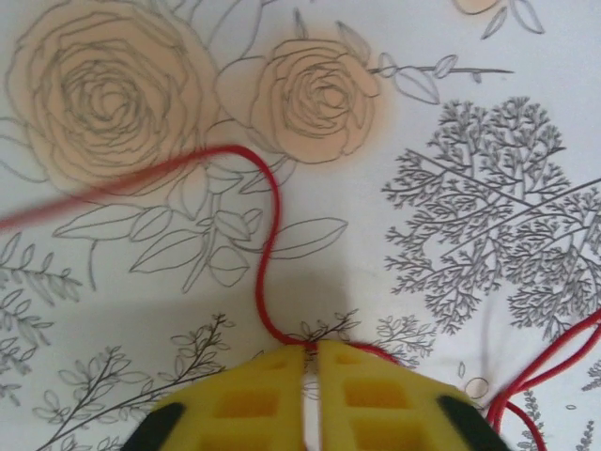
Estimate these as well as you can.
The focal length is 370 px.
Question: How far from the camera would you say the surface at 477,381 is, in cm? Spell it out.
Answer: Ten centimetres.

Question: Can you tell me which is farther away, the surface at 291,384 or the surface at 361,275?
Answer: The surface at 361,275.

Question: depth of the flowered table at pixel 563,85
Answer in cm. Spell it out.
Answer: Nine centimetres.

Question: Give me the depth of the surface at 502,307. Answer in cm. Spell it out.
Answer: Ten centimetres.

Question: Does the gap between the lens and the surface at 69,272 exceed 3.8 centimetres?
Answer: Yep.

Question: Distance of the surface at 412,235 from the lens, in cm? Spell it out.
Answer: Nine centimetres.

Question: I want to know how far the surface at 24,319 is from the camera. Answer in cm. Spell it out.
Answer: Eight centimetres.

